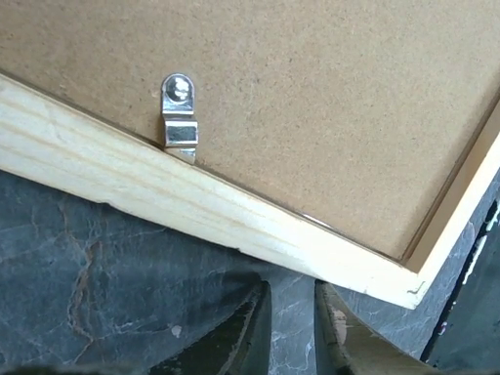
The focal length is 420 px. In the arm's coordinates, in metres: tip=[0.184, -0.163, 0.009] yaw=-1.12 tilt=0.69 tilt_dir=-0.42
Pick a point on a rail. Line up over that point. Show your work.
Rail: pixel (119, 176)
Where the gripper would land: (280, 279)
Gap right in the image: about -0.050 m
Gap up in the image: about 0.052 m
Image right, in the arm's axes = (cos(yaw), sin(yaw)) = (cos(-1.12), sin(-1.12)) = (0.436, -0.900)
Image up, in the arm's axes = (-sin(yaw), cos(yaw)) = (0.900, 0.436)
Move = gap right * image right + gap up * image up = -0.050 * (0.436, -0.900) + 0.052 * (0.900, 0.436) = (0.025, 0.068) m
New position = tip + move = (0.184, -0.163) + (0.025, 0.068) = (0.209, -0.095) m
Distance to move = sqrt(0.025^2 + 0.068^2) = 0.072 m
Already lined up (within 0.02 m)? 0.072 >= 0.02, so no
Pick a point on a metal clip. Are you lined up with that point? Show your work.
Metal clip: pixel (180, 117)
Where the gripper would land: (280, 279)
Gap right in the image: about -0.034 m
Gap up in the image: about 0.063 m
Image right, in the arm's axes = (cos(yaw), sin(yaw)) = (cos(-1.12), sin(-1.12)) = (0.436, -0.900)
Image up, in the arm's axes = (-sin(yaw), cos(yaw)) = (0.900, 0.436)
Move = gap right * image right + gap up * image up = -0.034 * (0.436, -0.900) + 0.063 * (0.900, 0.436) = (0.042, 0.058) m
New position = tip + move = (0.184, -0.163) + (0.042, 0.058) = (0.226, -0.105) m
Distance to move = sqrt(0.042^2 + 0.058^2) = 0.072 m
Lined up (within 0.02 m)? 0.072 >= 0.02, so no
